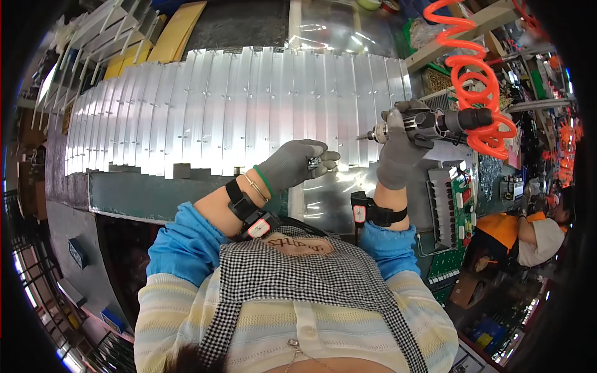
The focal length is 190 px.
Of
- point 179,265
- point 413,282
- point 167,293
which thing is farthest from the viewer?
point 413,282

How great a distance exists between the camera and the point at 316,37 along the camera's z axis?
481 millimetres

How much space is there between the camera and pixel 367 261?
0.842ft

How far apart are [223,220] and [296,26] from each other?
0.607m

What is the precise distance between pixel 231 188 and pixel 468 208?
705 mm

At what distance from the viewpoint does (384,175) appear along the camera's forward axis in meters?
0.289

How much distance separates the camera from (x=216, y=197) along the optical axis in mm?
285

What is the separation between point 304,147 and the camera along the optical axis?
32.6 cm

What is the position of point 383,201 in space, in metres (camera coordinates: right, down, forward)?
(0.149, 0.030, 0.304)

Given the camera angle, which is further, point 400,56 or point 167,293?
point 400,56

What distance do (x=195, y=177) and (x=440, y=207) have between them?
2.537 ft

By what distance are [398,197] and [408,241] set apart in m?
0.093

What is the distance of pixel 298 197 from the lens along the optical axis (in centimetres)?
49.8

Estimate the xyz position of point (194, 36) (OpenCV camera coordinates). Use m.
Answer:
(-0.349, -0.501, 0.432)

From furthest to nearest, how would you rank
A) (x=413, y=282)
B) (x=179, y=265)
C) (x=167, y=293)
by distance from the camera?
1. (x=413, y=282)
2. (x=179, y=265)
3. (x=167, y=293)

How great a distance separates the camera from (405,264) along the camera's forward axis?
270 mm

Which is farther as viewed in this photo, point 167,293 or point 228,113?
point 228,113

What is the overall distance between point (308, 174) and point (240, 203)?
14.1cm

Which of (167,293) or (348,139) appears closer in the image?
(167,293)

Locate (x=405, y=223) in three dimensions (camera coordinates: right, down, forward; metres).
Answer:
(0.207, 0.076, 0.317)

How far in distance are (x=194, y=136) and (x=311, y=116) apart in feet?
0.849

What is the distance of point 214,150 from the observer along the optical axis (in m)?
0.374

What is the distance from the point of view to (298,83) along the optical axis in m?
0.384
